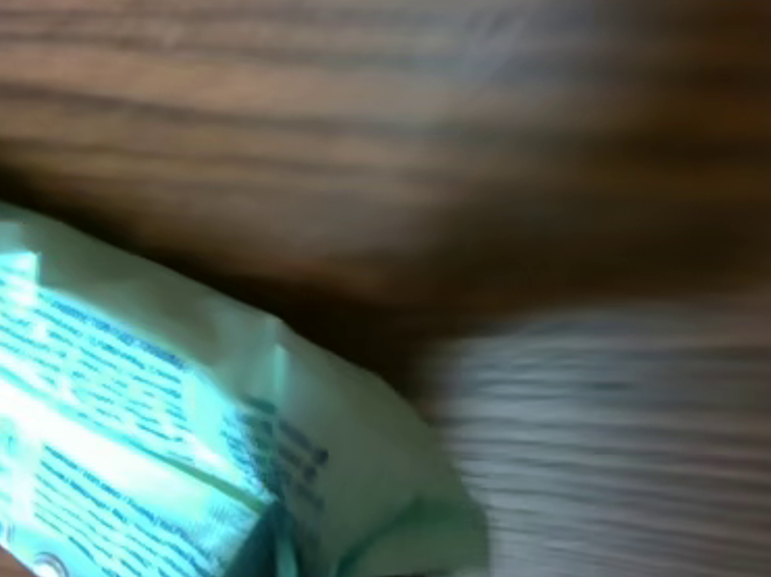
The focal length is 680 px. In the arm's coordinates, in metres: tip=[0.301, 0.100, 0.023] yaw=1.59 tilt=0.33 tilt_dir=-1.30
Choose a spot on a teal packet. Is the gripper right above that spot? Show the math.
Teal packet: at (200, 472)
Spot straight below the gripper: (378, 406)
Offset right in the picture ≈ -0.027 m
Offset up in the picture ≈ -0.009 m
Picture right, in the arm's axes = (cos(yaw), sin(yaw)) = (cos(1.59), sin(1.59)) = (-0.019, 1.000)
Picture up, in the arm's axes = (-sin(yaw), cos(yaw)) = (-1.000, -0.019)
Move = offset right * picture right + offset up * picture up = -0.027 * (-0.019, 1.000) + (-0.009) * (-1.000, -0.019) = (0.010, -0.027) m
Goal = tip + move = (0.301, 0.100) + (0.010, -0.027) = (0.311, 0.073) m
Length of the move = sqrt(0.010^2 + (-0.027)^2) = 0.029 m
Lined up (within 0.02 m)? 0.029 >= 0.02, so no
